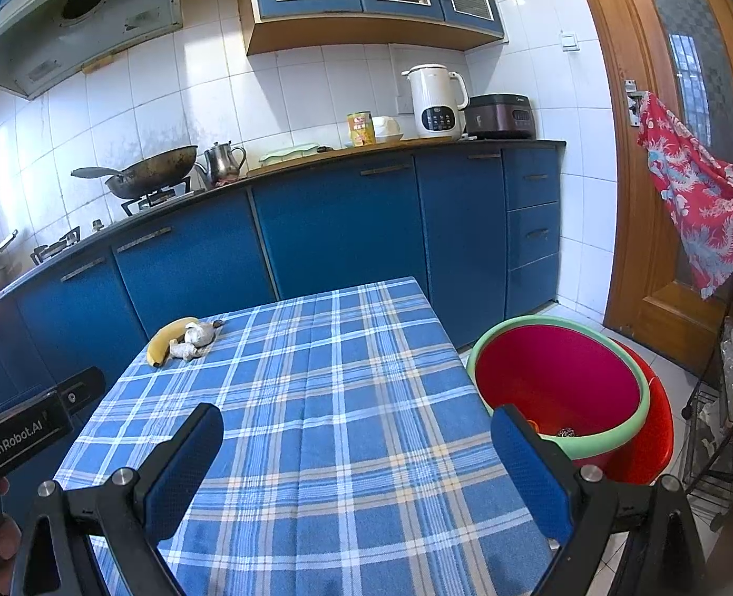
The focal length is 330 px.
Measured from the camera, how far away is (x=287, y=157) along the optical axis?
3.596 feet

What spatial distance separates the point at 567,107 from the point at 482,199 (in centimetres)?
64.2

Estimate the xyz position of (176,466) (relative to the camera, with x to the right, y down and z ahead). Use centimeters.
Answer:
(-5.3, 4.6, 6.9)

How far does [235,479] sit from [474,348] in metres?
0.320

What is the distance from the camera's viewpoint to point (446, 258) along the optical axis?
1.033 metres

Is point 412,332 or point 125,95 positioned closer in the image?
point 412,332

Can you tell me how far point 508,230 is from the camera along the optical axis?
112.1 centimetres

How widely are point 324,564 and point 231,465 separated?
144mm

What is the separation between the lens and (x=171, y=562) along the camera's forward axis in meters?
0.163

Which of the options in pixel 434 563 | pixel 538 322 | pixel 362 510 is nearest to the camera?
pixel 434 563

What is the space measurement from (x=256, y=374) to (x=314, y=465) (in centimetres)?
18.4

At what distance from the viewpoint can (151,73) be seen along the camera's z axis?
2.684 feet

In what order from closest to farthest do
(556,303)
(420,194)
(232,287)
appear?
(232,287) < (420,194) < (556,303)

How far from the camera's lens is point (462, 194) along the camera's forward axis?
97.8cm

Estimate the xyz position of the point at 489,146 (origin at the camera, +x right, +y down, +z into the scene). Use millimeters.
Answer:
(419, -516, 960)

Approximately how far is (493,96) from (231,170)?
1.082 meters

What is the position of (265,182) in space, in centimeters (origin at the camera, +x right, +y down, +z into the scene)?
(-24.3, -28.2, 72.7)

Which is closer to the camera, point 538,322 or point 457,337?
point 538,322

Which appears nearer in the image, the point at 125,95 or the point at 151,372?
the point at 151,372

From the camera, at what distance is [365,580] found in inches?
6.23

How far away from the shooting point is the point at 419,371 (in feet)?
1.193

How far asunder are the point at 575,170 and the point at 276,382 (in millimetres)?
1390

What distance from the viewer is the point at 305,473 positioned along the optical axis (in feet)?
0.835
